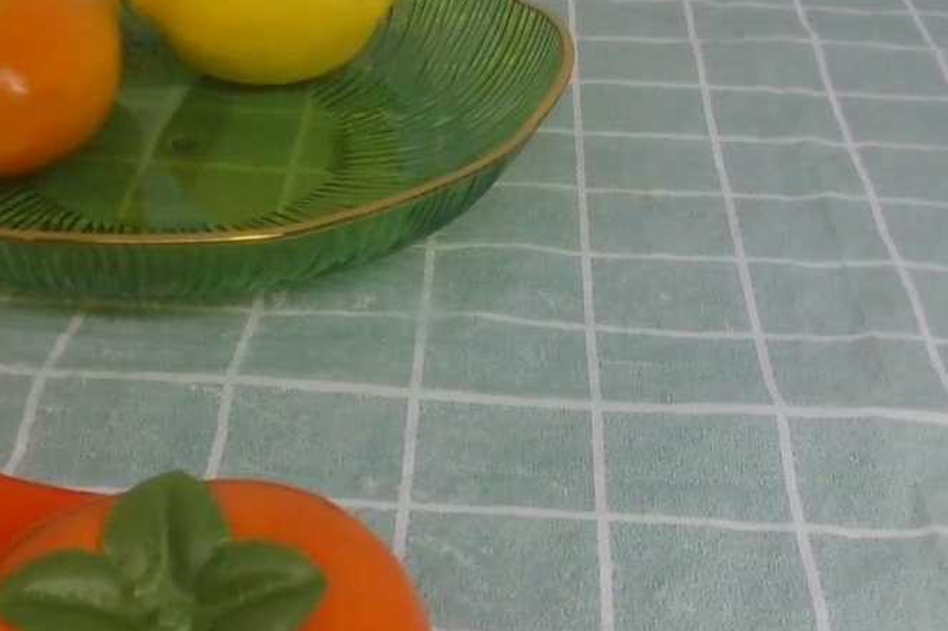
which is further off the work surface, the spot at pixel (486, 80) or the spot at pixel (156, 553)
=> The spot at pixel (156, 553)
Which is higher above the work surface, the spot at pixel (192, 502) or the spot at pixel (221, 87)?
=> The spot at pixel (192, 502)
